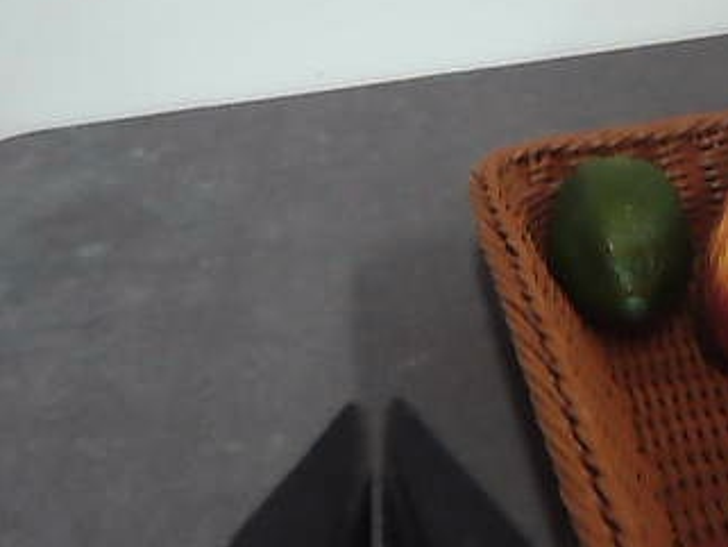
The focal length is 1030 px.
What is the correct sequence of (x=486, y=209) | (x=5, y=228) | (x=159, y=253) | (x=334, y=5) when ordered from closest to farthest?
1. (x=486, y=209)
2. (x=159, y=253)
3. (x=5, y=228)
4. (x=334, y=5)

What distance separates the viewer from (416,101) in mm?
707

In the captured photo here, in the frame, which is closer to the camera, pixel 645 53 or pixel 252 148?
pixel 252 148

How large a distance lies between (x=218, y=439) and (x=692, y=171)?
0.760 ft

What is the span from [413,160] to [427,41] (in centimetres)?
15.4

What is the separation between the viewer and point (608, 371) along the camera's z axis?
1.259 feet

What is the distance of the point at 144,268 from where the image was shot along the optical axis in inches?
21.21

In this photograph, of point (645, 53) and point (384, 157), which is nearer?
point (384, 157)

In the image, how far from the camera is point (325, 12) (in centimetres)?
71.7

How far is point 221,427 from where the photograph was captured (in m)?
0.411

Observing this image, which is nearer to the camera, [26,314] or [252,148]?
[26,314]

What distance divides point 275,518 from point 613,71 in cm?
65.4

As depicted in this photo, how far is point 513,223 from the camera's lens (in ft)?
1.290

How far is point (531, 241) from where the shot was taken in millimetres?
426

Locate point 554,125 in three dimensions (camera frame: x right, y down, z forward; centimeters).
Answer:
(11.8, -9.1, 63.1)

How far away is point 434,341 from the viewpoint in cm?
44.1

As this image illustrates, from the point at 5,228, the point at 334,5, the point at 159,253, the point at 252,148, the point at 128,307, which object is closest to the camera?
the point at 128,307

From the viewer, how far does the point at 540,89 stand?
0.691 metres

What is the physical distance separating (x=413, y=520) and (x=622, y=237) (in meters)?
0.300

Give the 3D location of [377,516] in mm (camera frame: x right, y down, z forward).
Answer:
(5, 80, 352)

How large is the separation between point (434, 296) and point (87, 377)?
15.7 cm

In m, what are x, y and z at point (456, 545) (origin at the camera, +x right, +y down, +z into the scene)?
(0.008, 0.023, 0.090)

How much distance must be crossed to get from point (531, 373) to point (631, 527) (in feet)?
0.232
